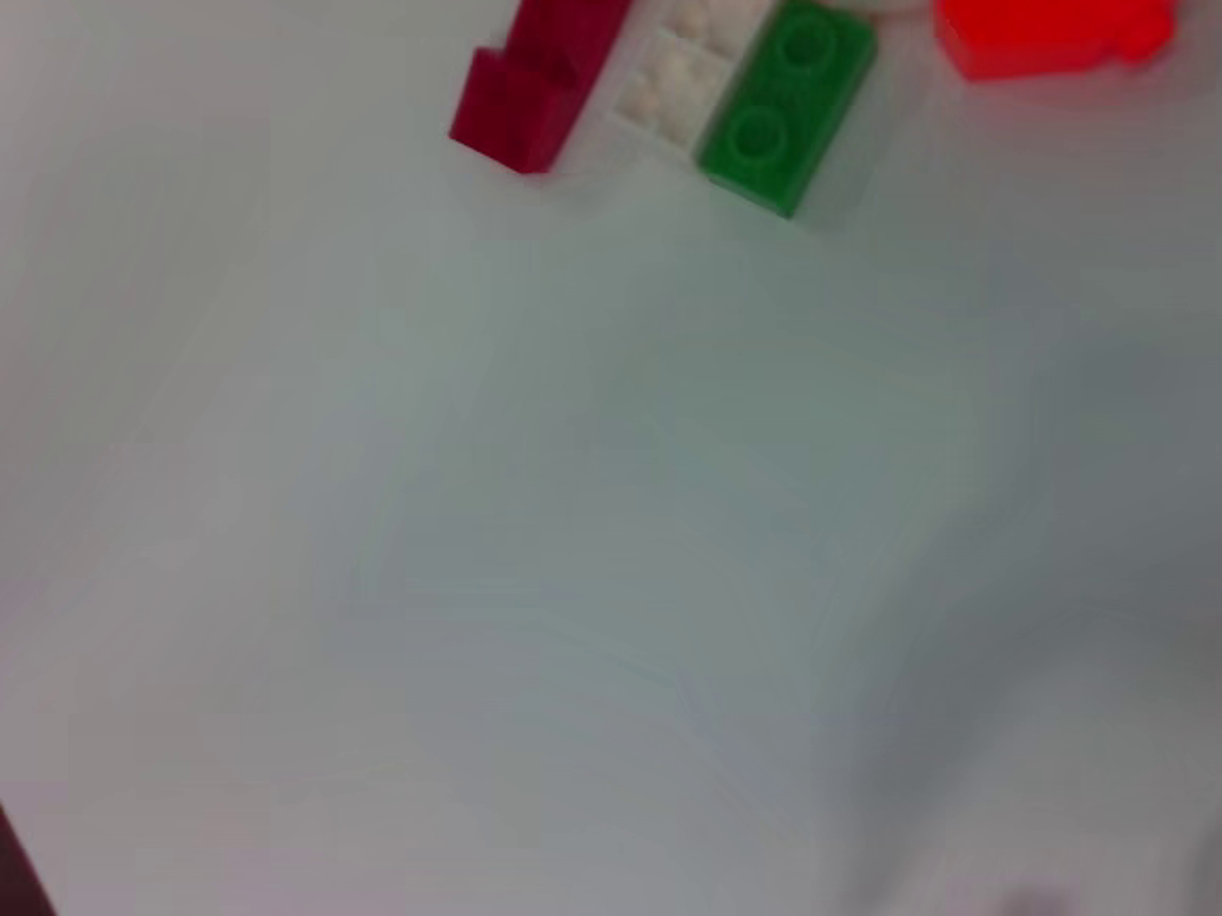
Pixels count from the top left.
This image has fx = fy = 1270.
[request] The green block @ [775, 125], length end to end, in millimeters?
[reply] 32 millimeters
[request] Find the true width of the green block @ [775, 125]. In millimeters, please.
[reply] 17 millimeters
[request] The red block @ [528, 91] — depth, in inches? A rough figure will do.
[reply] 8 inches
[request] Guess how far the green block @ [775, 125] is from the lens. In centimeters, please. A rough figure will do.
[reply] 20 centimeters
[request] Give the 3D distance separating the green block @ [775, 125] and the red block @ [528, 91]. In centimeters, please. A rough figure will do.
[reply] 4 centimeters
